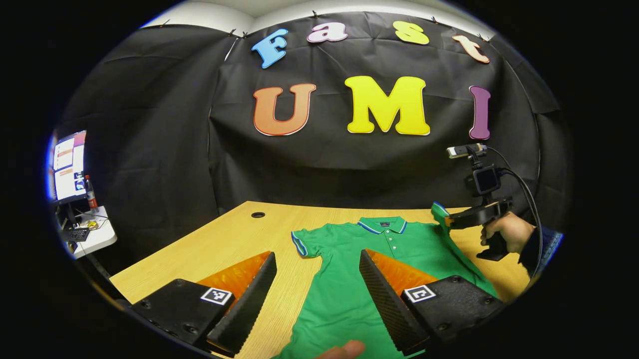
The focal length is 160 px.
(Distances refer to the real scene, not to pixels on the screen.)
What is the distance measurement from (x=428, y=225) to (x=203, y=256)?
626mm

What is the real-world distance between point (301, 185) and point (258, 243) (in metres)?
0.360

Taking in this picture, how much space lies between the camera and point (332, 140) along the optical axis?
60.0cm

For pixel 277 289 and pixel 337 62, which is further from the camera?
pixel 337 62

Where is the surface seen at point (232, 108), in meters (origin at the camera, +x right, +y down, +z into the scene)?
(-0.429, -0.415, 0.639)

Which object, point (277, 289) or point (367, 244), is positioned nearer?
point (277, 289)

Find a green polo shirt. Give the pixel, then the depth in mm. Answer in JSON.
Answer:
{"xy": [349, 294], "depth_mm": 207}

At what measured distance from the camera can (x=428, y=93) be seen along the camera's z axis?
0.450 m

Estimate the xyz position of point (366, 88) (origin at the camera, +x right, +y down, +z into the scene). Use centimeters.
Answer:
(19.6, -43.3, 52.7)

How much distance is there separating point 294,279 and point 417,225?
0.377 m

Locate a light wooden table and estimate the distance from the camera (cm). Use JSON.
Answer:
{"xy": [234, 239], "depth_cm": 37.1}

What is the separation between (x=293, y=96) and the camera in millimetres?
601

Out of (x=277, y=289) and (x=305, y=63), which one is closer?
(x=277, y=289)

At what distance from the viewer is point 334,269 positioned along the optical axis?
10.70 inches

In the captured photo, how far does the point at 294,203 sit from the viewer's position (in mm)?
703

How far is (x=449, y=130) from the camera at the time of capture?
463 millimetres

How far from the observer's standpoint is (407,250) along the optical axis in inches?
11.78

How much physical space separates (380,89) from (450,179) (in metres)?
0.525

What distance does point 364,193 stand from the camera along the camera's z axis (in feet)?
2.060

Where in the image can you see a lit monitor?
(67, 164)
